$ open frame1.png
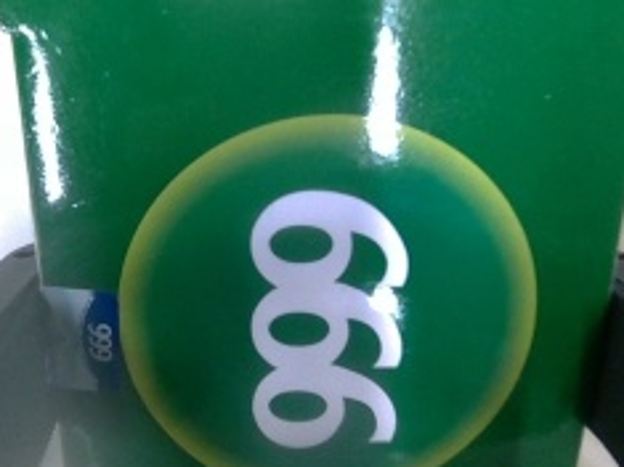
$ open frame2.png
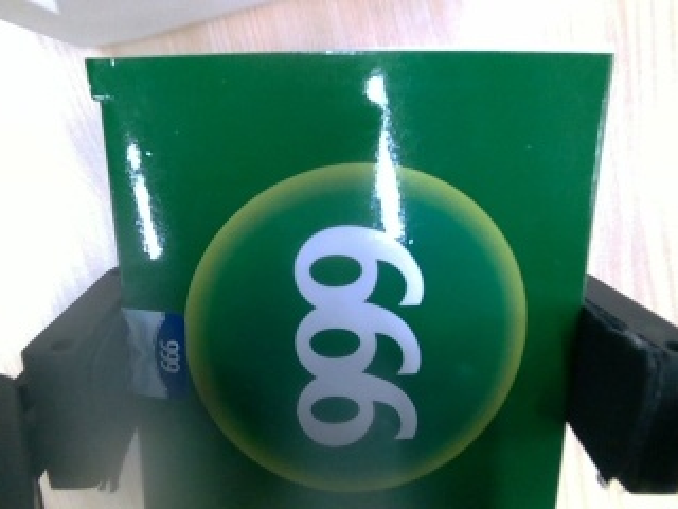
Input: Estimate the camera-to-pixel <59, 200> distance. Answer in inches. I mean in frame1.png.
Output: The depth is 2.8 inches.
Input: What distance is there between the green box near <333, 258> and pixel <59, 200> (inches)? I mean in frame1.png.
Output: Somewhere around 1.4 inches.
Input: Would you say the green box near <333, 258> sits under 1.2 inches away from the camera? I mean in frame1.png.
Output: nope
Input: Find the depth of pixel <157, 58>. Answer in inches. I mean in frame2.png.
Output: Its depth is about 2.6 inches.
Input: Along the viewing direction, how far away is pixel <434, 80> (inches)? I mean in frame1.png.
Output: Maybe 2.7 inches.
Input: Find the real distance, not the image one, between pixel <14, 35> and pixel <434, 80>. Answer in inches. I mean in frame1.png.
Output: Somewhere around 2.0 inches.
